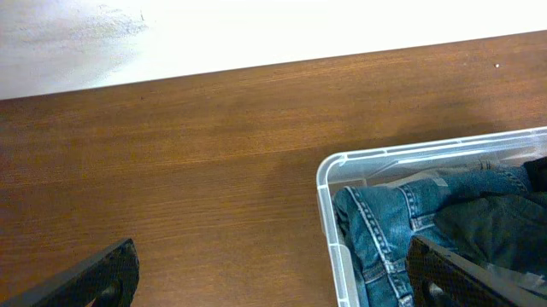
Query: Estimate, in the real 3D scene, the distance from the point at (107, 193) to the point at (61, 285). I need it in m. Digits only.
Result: 0.408
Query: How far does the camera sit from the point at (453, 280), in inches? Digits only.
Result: 2.8
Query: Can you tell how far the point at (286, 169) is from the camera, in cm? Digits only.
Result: 42.4
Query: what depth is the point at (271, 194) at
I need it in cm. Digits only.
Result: 41.5
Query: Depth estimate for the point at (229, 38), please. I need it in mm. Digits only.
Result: 385
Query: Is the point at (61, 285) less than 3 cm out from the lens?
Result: No.
